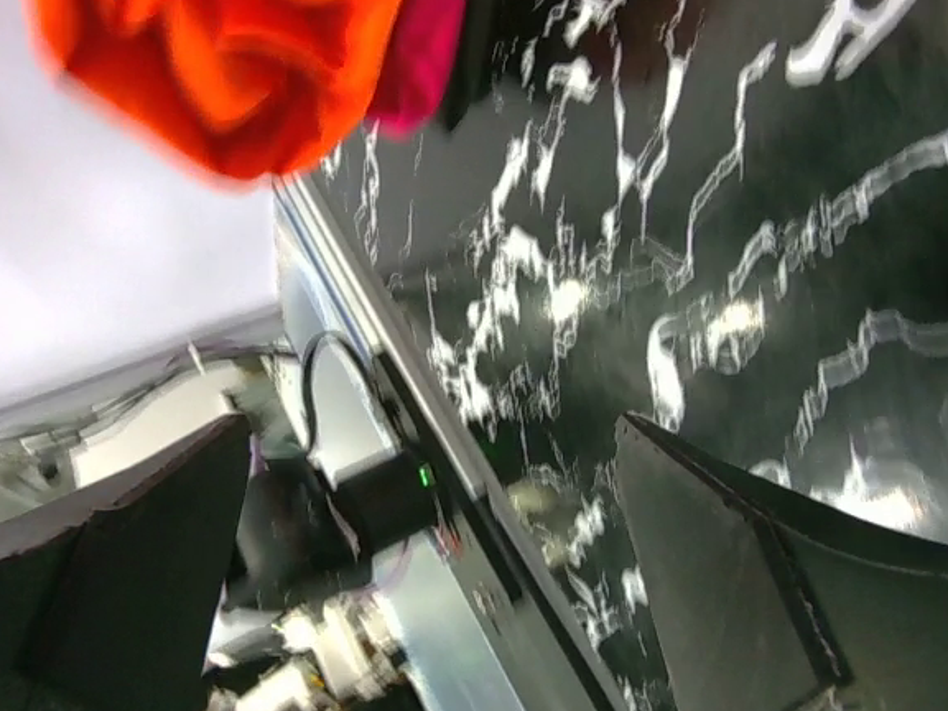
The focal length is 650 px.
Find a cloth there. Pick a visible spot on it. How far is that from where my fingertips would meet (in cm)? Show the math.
Where the fingertips would meet: at (428, 422), depth ≈ 14.9 cm
Cloth there: at (237, 46), depth ≈ 18.3 cm
Ahead = object depth − fingertip depth = 18.3 − 14.9 = 3.4 cm
Right of the fingertips ≈ -5.5 cm
Down from the fingertips ≈ -10.3 cm
Distance = √(ahead² + right² + down²) = √(3.4² + (-5.5)² + (-10.3)²) = 12.2 cm
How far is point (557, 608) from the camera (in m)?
0.364
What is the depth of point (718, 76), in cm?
16.2
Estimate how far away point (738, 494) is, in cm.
9.2
